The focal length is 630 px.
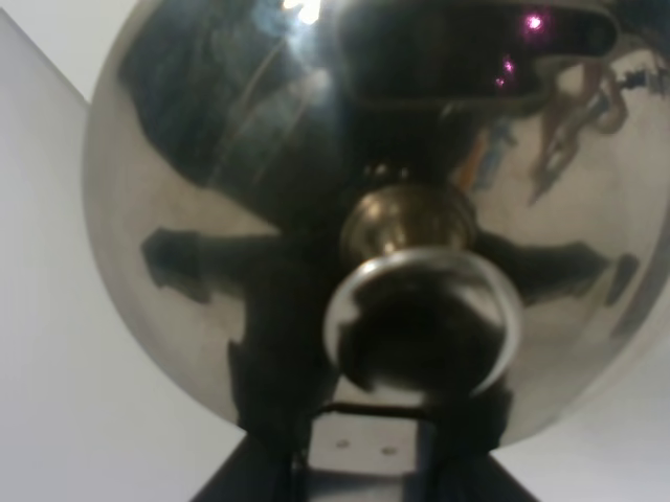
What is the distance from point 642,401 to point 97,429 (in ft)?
0.784

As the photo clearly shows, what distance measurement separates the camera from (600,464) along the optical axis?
0.822 feet

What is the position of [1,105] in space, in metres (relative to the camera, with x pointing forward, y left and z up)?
(0.376, 0.199, 0.089)

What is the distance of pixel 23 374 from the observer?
30.8 cm

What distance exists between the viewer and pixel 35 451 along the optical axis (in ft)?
0.967

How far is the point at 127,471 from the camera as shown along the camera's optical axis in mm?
305

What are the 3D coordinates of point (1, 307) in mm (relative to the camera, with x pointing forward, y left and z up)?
(318, 168, -26)

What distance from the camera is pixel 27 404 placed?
11.94 inches

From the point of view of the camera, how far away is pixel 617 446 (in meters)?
0.241

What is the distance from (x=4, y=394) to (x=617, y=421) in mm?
268

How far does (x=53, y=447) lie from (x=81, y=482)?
0.069 ft

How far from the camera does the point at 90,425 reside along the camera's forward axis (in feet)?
1.007

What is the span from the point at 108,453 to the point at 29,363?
2.30 inches

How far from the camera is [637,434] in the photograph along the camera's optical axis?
0.233 metres

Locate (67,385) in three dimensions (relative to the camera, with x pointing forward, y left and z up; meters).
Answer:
(0.311, 0.132, -0.063)

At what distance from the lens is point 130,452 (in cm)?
30.8
